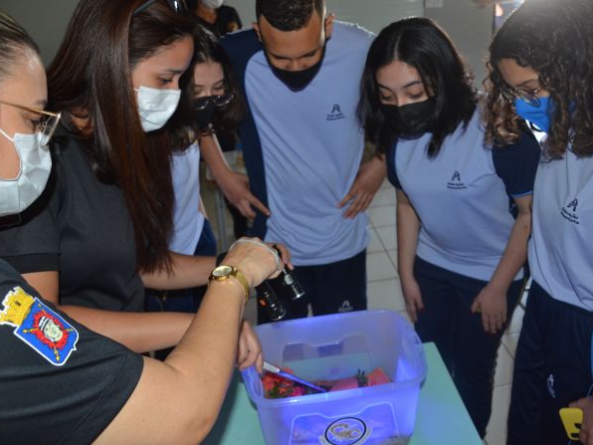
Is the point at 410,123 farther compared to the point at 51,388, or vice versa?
the point at 410,123

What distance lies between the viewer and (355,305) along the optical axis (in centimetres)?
211

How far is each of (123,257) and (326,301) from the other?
3.09ft

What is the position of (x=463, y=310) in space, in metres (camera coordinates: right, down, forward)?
(0.56, 0.29, 1.81)

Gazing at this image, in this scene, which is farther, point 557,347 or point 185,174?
point 185,174

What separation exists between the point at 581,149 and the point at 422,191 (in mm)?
511

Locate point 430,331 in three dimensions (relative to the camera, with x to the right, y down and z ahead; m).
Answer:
(0.48, 0.39, 1.91)

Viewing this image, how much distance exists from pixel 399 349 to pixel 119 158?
0.83 meters

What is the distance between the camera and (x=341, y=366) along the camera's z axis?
140 cm

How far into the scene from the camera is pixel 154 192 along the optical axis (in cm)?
143

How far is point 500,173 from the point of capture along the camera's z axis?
1.55 metres

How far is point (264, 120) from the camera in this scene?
6.16ft

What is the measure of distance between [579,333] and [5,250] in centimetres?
134

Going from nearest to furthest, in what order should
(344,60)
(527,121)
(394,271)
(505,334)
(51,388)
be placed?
(51,388) < (527,121) < (344,60) < (505,334) < (394,271)

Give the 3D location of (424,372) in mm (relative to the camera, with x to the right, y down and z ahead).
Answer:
(266, 312, 1118)

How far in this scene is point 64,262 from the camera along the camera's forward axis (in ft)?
4.05

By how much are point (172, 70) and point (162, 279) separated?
1.96ft

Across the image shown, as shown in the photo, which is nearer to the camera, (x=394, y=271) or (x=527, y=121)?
(x=527, y=121)

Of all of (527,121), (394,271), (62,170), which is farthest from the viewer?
(394,271)

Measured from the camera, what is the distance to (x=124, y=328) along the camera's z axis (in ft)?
4.01

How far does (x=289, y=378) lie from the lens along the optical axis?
1.26m

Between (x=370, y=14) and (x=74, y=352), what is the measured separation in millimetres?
5218

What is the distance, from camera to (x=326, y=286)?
205 cm
